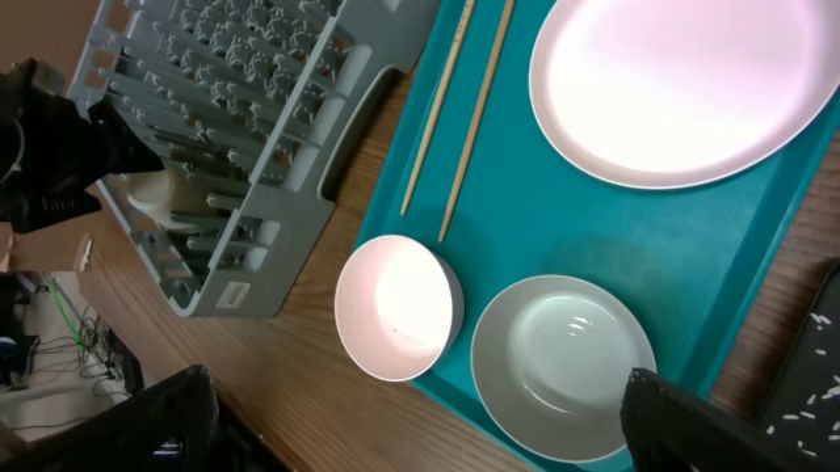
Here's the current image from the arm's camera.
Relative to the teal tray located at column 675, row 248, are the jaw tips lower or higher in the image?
Lower
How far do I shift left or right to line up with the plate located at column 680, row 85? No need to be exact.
18 cm to the right
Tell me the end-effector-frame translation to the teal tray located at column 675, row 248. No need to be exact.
18 cm to the right, 6 cm down, 19 cm forward
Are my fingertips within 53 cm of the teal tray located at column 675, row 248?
Yes
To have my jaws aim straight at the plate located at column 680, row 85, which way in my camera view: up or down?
Up
